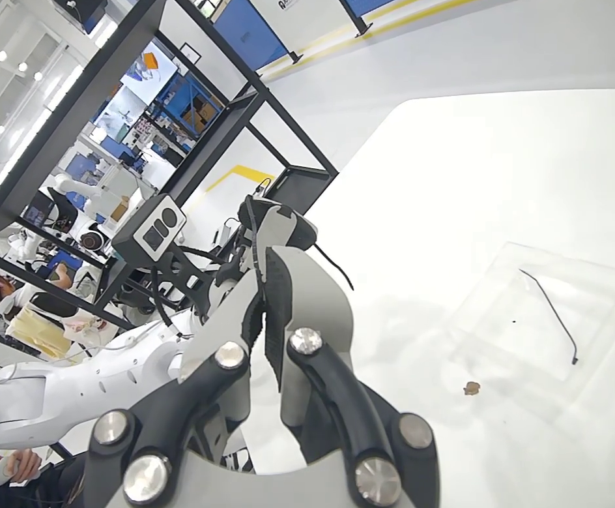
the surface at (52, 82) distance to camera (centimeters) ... 411
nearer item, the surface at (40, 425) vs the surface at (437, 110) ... surface at (40, 425)
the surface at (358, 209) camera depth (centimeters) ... 53
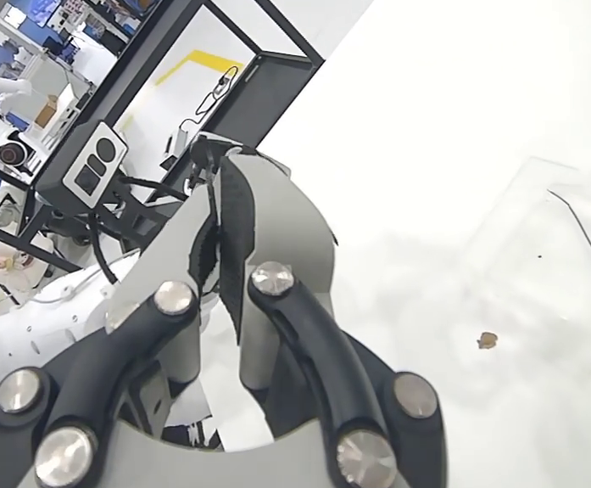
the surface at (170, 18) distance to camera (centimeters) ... 87
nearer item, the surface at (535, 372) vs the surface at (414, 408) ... surface at (414, 408)
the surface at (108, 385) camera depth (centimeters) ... 7
